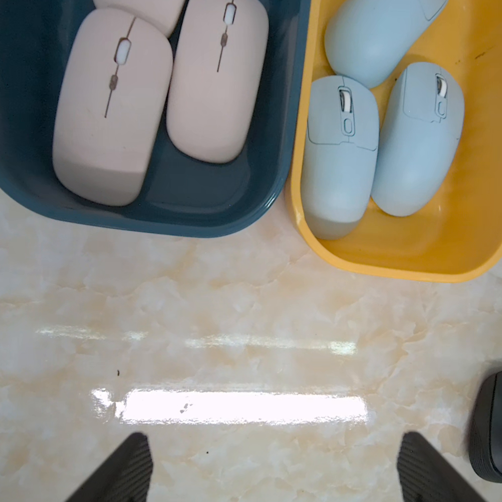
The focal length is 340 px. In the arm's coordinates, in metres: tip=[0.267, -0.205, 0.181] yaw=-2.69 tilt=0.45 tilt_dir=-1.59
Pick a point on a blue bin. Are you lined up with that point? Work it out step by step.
Blue bin: pixel (29, 5)
Spot straight below the gripper: (229, 317)
Offset right in the picture ~ -0.114 m
Offset up in the picture ~ 0.183 m
Picture right, in the arm's axes = (cos(yaw), sin(yaw)) = (cos(-2.69), sin(-2.69)) = (-0.900, -0.436)
Picture up, in the arm's axes = (-sin(yaw), cos(yaw)) = (0.436, -0.900)
Move = offset right * picture right + offset up * picture up = -0.114 * (-0.900, -0.436) + 0.183 * (0.436, -0.900) = (0.182, -0.115) m
Target = tip + move = (0.267, -0.205) + (0.182, -0.115) = (0.449, -0.320) m
Length of the move = sqrt(0.182**2 + (-0.115)**2) = 0.215 m
Lined up (within 0.02 m)? 0.215 >= 0.02, so no
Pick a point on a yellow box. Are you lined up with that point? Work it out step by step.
Yellow box: pixel (483, 39)
Spot straight below the gripper: (229, 317)
Offset right in the picture ~ 0.201 m
Offset up in the picture ~ 0.205 m
Picture right, in the arm's axes = (cos(yaw), sin(yaw)) = (cos(-2.69), sin(-2.69)) = (-0.900, -0.436)
Picture up, in the arm's axes = (-sin(yaw), cos(yaw)) = (0.436, -0.900)
Move = offset right * picture right + offset up * picture up = 0.201 * (-0.900, -0.436) + 0.205 * (0.436, -0.900) = (-0.092, -0.272) m
Target = tip + move = (0.267, -0.205) + (-0.092, -0.272) = (0.175, -0.477) m
Length of the move = sqrt((-0.092)**2 + (-0.272)**2) = 0.287 m
Lined up (within 0.02 m)? 0.287 >= 0.02, so no
